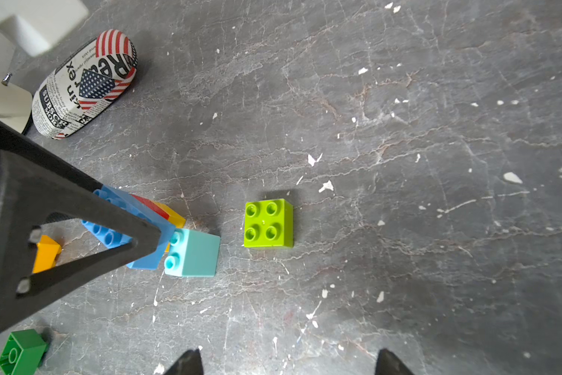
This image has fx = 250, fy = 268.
hmm, the printed pouch at (83, 85)... left of my hand or right? Answer: Left.
How far must you still advance to be level with the printed pouch at (83, 85)? Answer: About 0.242 m.
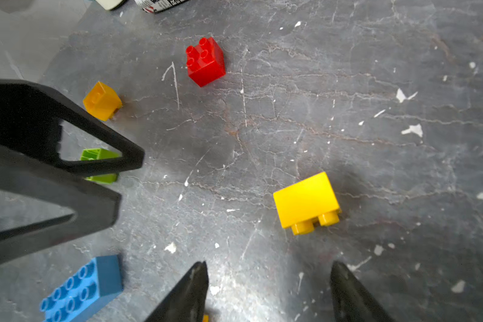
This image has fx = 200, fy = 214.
hmm, the red brick at (204, 60)... left of my hand or right? Answer: Left.
How far must you still advance to be level with the red brick at (204, 60)? Answer: About 0.143 m.
